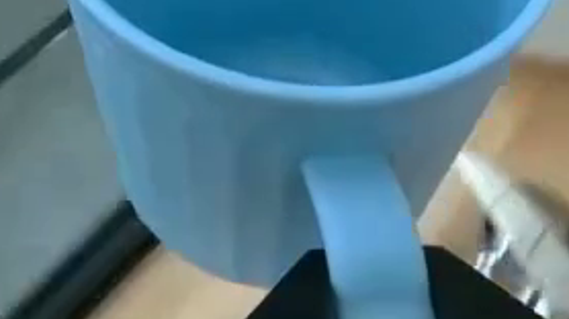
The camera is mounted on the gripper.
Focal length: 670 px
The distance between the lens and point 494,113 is 322 millimeters.
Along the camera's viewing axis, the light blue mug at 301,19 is 177 millimeters out.
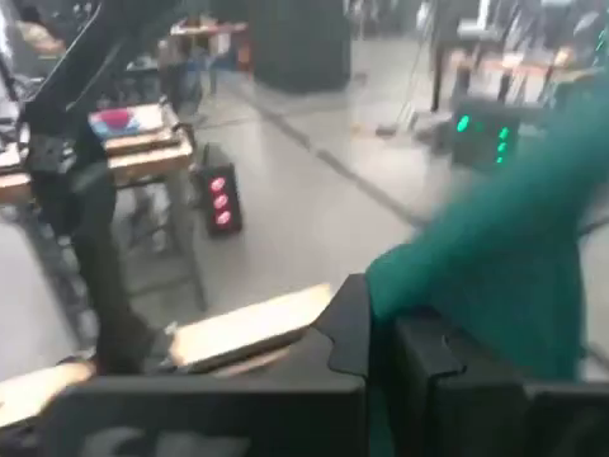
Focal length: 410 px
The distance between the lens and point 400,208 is 2933 millimeters.
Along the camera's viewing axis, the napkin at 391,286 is 86 millimeters out.
